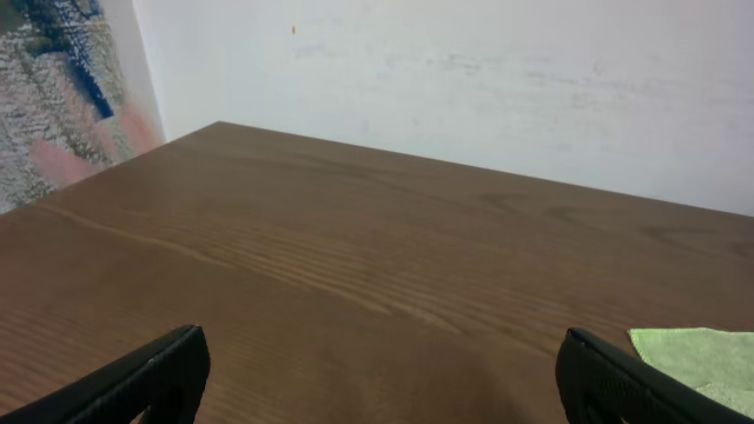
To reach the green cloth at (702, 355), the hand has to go right.
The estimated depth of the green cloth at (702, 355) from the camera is 309 millimetres.
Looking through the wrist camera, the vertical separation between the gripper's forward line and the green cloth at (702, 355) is 169 millimetres down.
